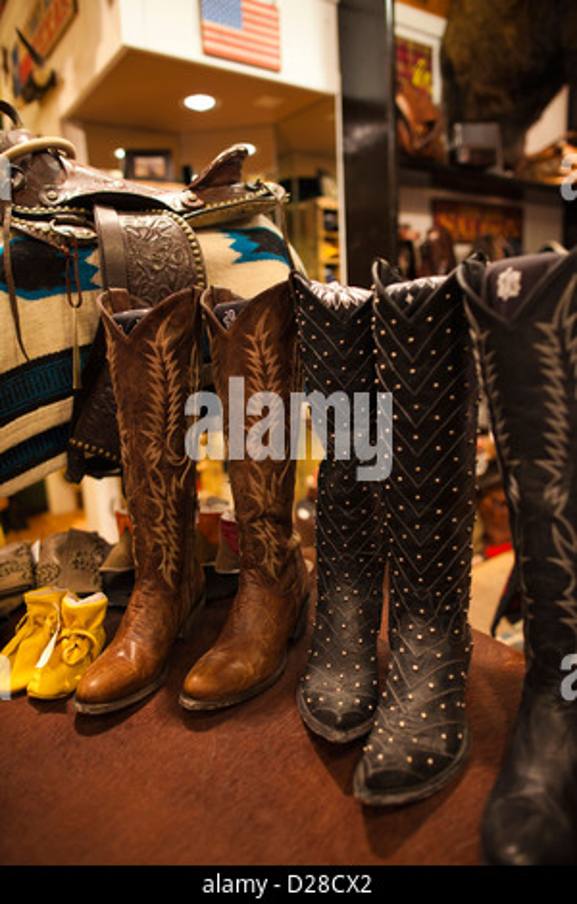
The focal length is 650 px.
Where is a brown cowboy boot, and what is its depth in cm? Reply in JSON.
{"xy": [254, 502], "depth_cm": 63.2}
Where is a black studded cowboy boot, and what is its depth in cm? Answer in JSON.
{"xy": [424, 539], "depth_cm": 54.3}
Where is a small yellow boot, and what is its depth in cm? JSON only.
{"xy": [72, 647], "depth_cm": 64.1}
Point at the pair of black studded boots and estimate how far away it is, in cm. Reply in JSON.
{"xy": [393, 527], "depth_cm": 56.2}
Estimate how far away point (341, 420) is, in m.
0.59
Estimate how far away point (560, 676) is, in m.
0.48
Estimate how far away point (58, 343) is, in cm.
73.0
